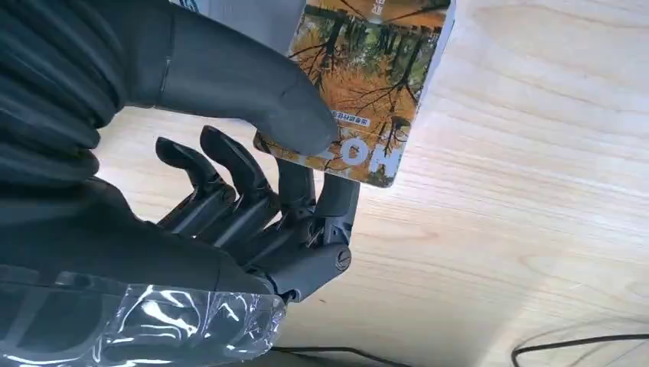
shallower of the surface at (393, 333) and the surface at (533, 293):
The surface at (533, 293)
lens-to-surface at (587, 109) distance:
7.2 inches
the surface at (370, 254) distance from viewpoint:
10.7 inches
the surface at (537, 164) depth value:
8.2 inches
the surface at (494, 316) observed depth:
12.5 inches
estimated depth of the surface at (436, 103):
7.5 inches
